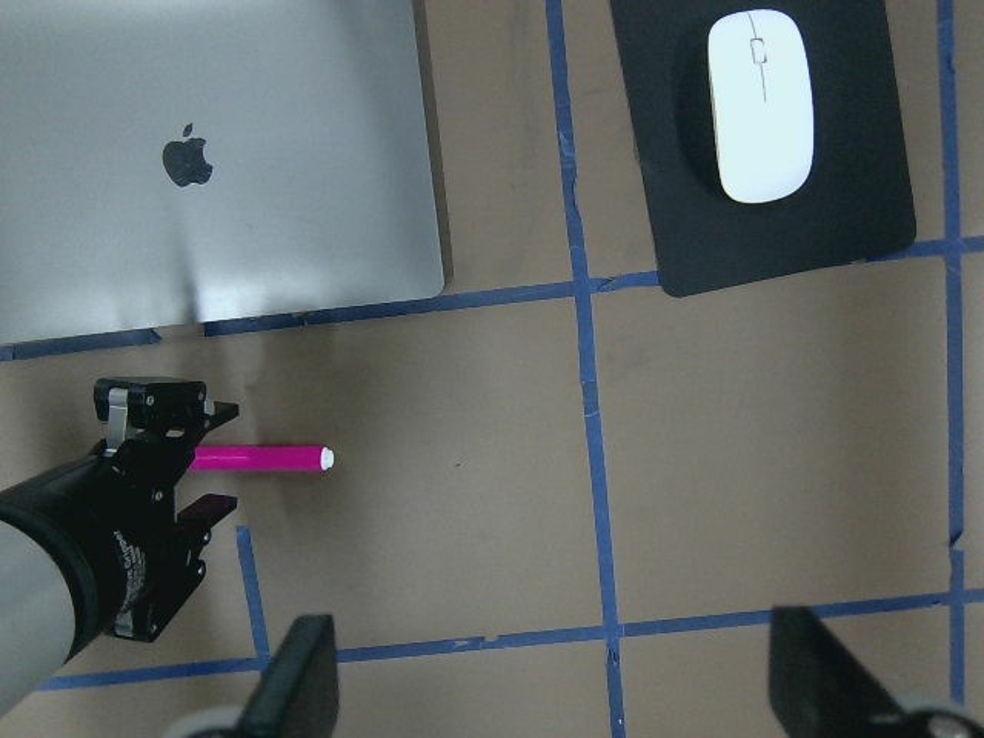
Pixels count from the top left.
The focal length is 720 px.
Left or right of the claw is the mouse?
Right
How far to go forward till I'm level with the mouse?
About 28.3 cm
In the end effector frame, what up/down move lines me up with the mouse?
Up 21.3 cm
